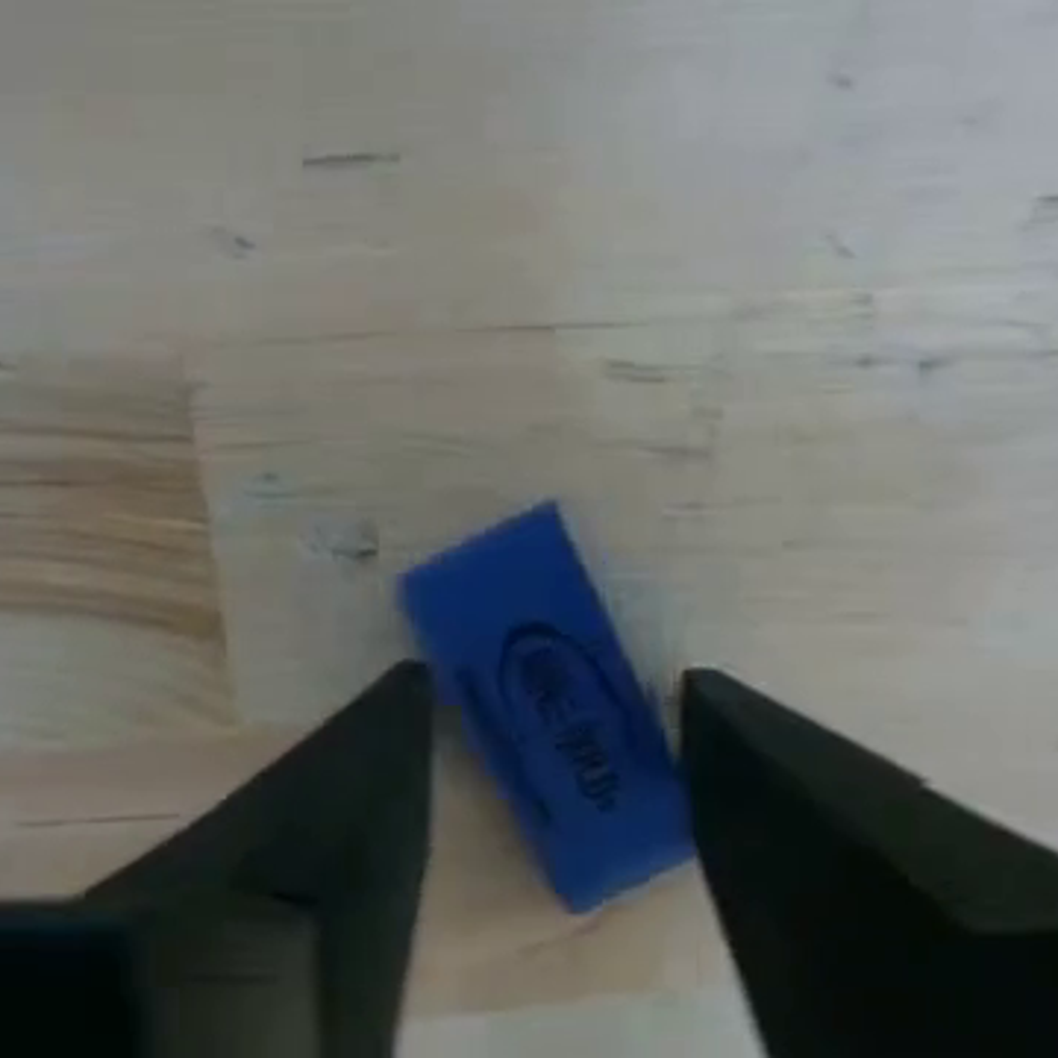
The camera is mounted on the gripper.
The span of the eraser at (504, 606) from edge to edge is 1.8 cm.
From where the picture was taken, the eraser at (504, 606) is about 9.9 cm away.
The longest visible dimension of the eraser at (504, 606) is 4.1 cm.
